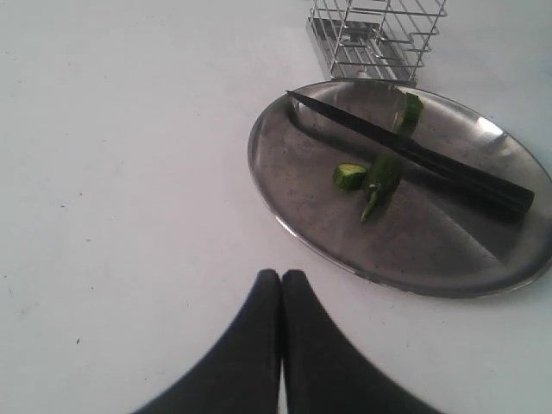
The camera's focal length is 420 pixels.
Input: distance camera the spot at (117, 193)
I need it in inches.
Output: About 12.2 inches
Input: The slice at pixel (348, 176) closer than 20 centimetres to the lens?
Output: No
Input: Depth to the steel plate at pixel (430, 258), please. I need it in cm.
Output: About 29.8 centimetres
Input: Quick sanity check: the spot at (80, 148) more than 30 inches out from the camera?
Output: No
